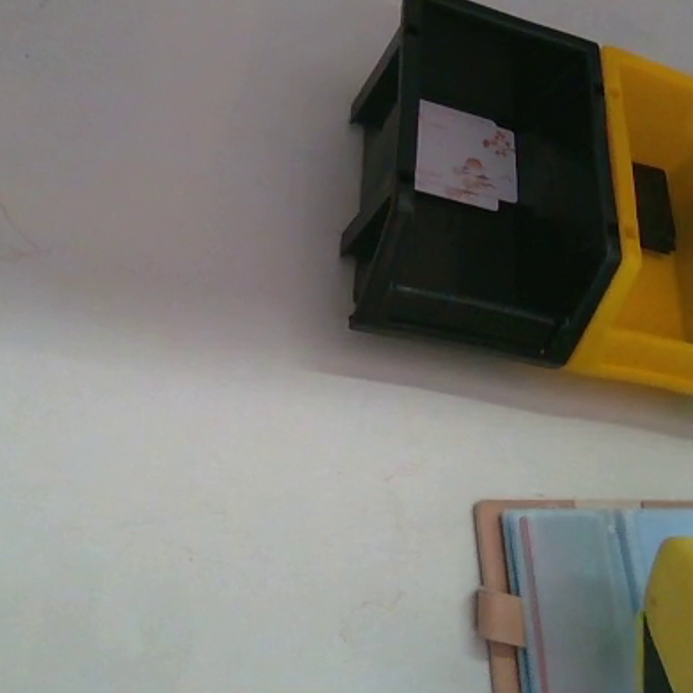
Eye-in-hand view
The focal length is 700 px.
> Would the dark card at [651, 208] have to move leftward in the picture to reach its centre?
yes
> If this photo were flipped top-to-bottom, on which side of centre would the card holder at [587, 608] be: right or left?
right
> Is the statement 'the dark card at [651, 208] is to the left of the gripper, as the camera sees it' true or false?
false
